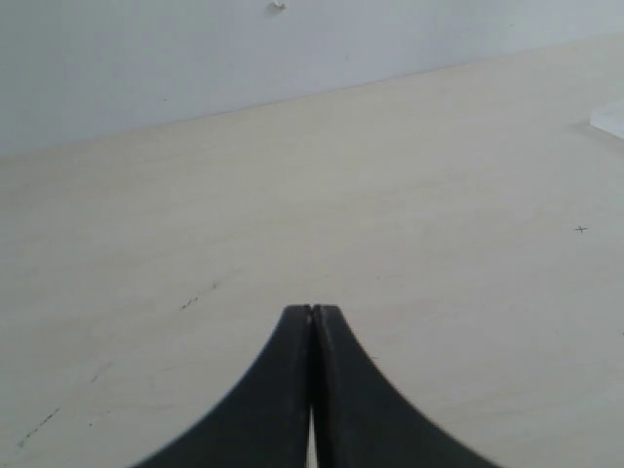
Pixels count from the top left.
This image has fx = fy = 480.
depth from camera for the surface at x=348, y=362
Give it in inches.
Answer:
Close to 3.5 in.
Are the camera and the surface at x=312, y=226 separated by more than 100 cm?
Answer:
no
